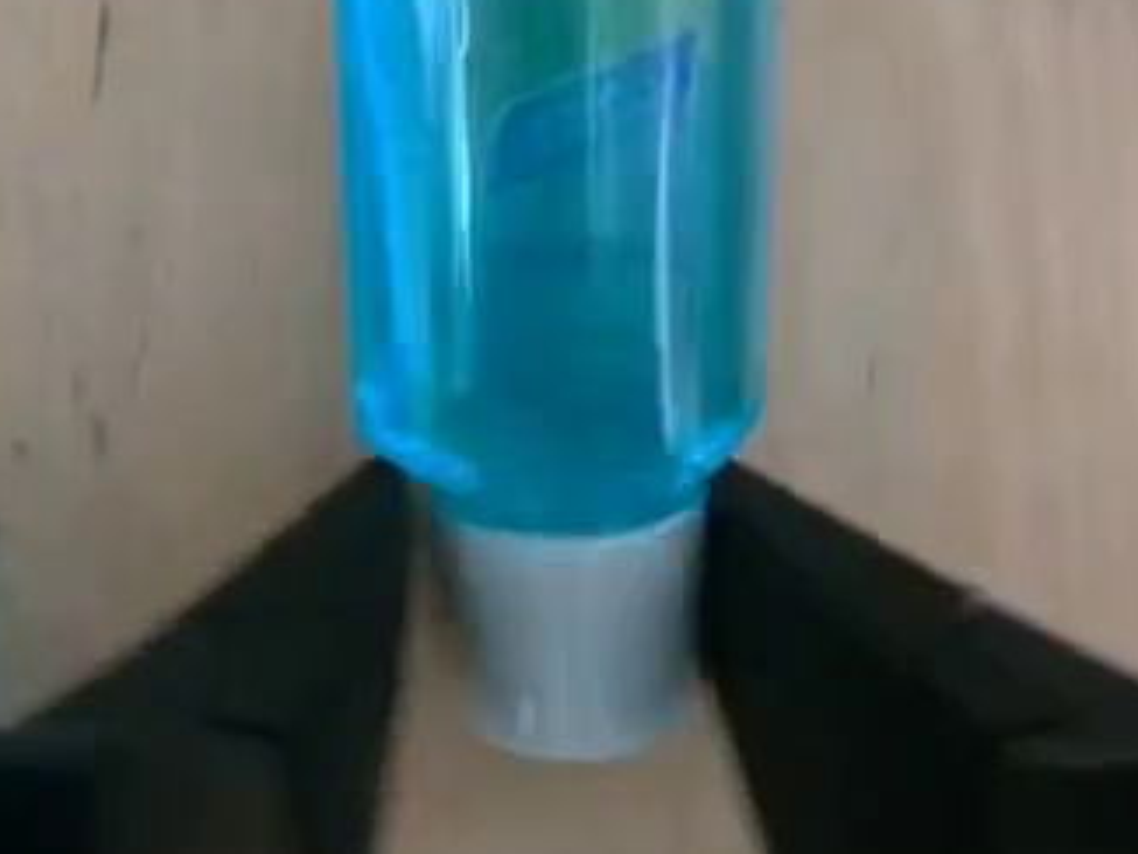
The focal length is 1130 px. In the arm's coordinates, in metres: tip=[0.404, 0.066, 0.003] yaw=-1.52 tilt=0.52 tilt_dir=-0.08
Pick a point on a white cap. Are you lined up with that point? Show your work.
White cap: pixel (576, 600)
Where the gripper would land: (546, 498)
Offset right in the picture: about 0.000 m
Offset up in the picture: about -0.008 m
Picture right, in the arm's axes = (cos(yaw), sin(yaw)) = (cos(-1.52), sin(-1.52)) = (0.051, -0.999)
Picture up, in the arm's axes = (-sin(yaw), cos(yaw)) = (0.999, 0.051)
Move = offset right * picture right + offset up * picture up = 0.000 * (0.051, -0.999) + (-0.008) * (0.999, 0.051) = (-0.008, 0.000) m
Goal = tip + move = (0.404, 0.066) + (-0.008, 0.000) = (0.396, 0.066) m
Distance to move = sqrt((-0.008)^2 + 0.000^2) = 0.008 m
Lined up (within 0.02 m)? 0.008 < 0.02, so yes
